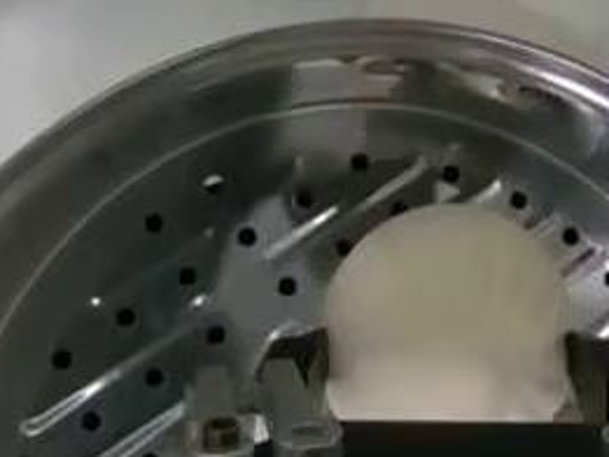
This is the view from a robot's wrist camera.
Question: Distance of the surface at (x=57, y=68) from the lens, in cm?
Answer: 45.2

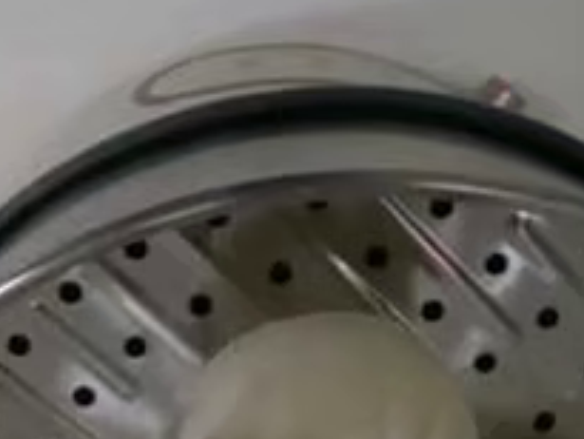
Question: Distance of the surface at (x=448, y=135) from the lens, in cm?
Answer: 22.0

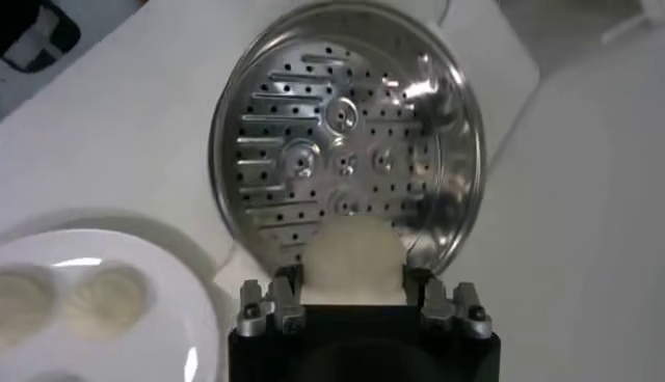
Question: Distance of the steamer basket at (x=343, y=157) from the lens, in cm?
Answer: 39.6

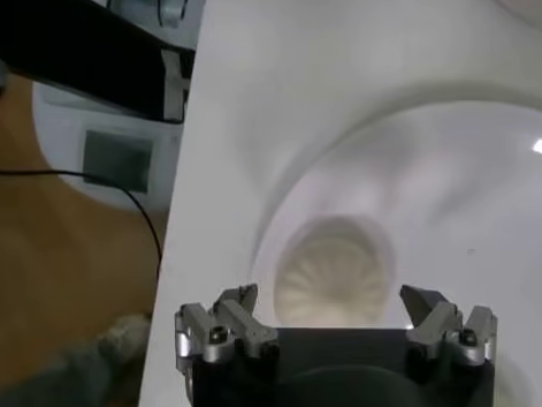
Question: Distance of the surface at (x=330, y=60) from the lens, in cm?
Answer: 29.9

